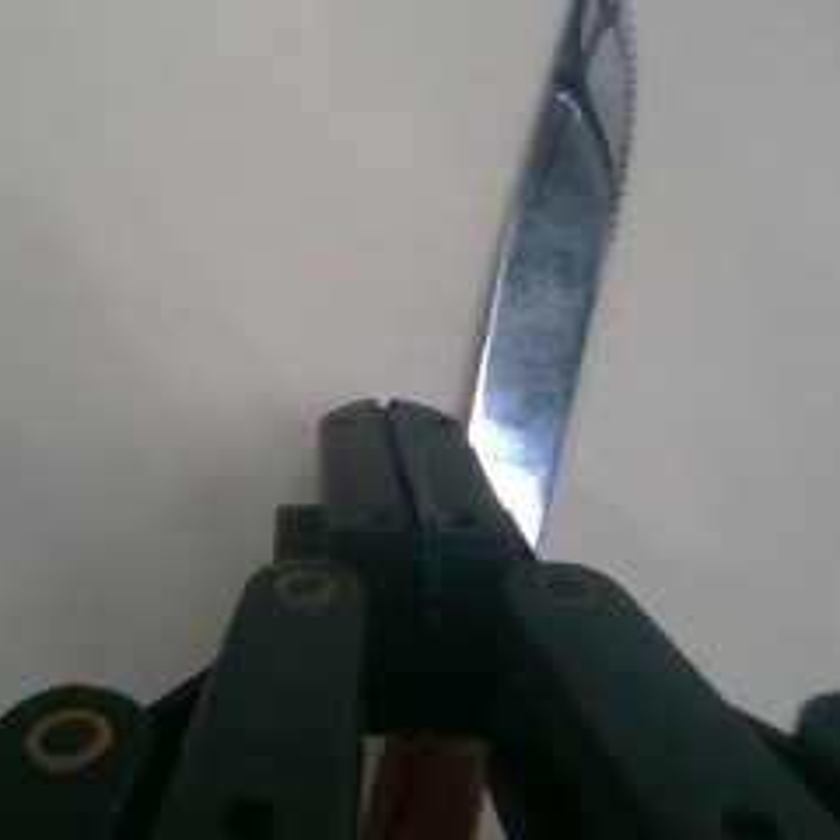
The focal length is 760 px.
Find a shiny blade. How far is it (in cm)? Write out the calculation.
Position in the image: (558, 232)
Opposite edges: (506, 256), (595, 277)
Span in the image = √((595 - 506)² + (277 - 256)²) = 91 px
Real span ≈ 1.4 cm
Distance = focal length × real span / span in the image = 760 × 1.4 / 91 = 11.7 cm
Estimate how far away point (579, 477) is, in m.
0.11
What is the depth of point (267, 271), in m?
0.12
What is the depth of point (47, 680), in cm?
11.0
